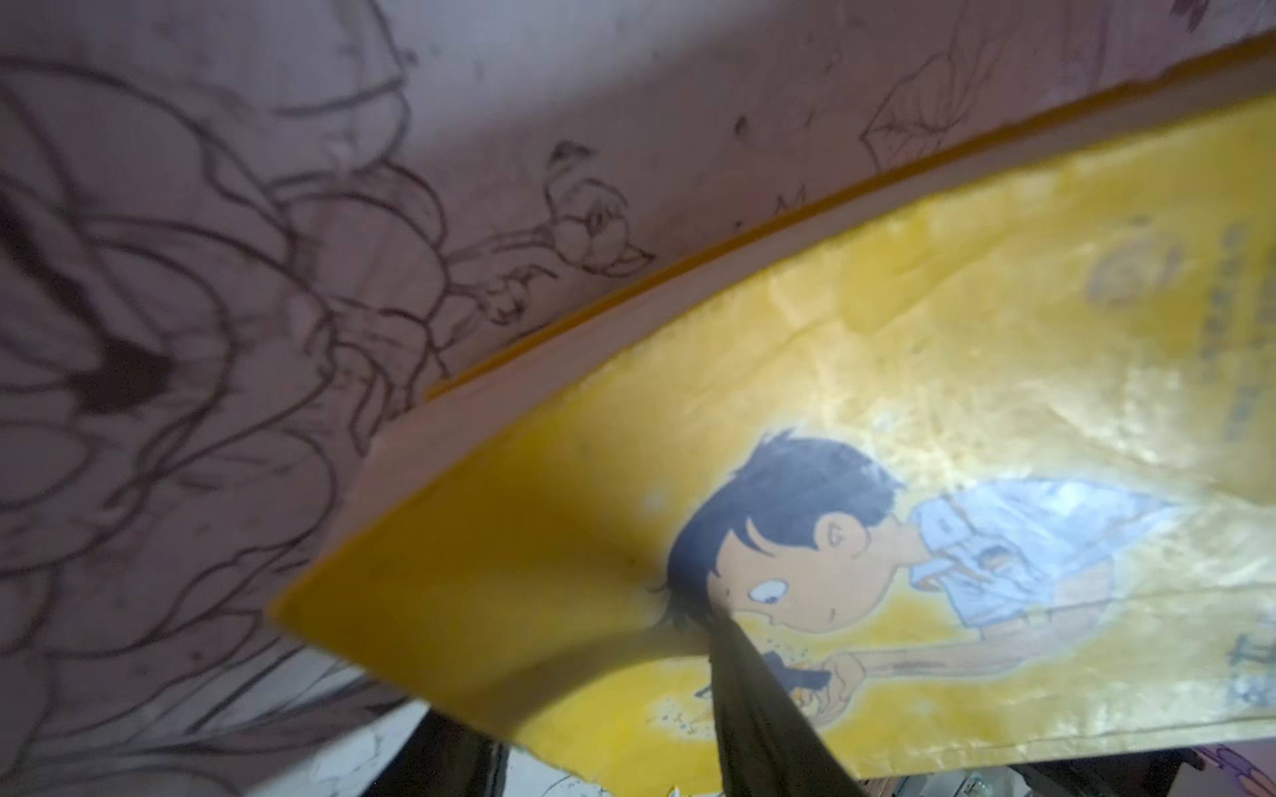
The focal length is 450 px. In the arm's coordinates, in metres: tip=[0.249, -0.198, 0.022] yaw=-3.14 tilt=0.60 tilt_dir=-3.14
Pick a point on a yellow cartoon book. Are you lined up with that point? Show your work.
Yellow cartoon book: pixel (932, 455)
Spot straight below the gripper: (609, 647)
Error right in the picture: about 0.037 m
Error up in the picture: about 0.049 m
Picture right, in the arm's axes = (cos(yaw), sin(yaw)) = (cos(-3.14), sin(-3.14)) = (-1.000, -0.002)
Picture up, in the arm's axes = (-sin(yaw), cos(yaw)) = (0.002, -1.000)
Move = error right * picture right + error up * picture up = 0.037 * (-1.000, -0.002) + 0.049 * (0.002, -1.000) = (-0.037, -0.049) m
Target = tip + move = (0.249, -0.198) + (-0.037, -0.049) = (0.212, -0.247) m
Distance to move = sqrt((-0.037)^2 + (-0.049)^2) = 0.061 m
Lined up (within 0.02 m)? 0.061 >= 0.02, so no
